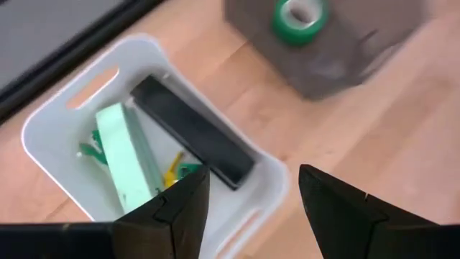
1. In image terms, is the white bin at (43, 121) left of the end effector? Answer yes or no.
yes
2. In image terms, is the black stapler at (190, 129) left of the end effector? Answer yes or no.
yes
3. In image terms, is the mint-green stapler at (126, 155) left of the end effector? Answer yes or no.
yes
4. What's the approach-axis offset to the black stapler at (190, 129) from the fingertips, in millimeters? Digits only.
110
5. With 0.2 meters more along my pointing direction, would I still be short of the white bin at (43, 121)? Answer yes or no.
no
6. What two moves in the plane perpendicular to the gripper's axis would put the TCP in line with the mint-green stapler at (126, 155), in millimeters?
106 to the left, then 36 down
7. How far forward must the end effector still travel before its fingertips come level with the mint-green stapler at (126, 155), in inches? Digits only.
3.6
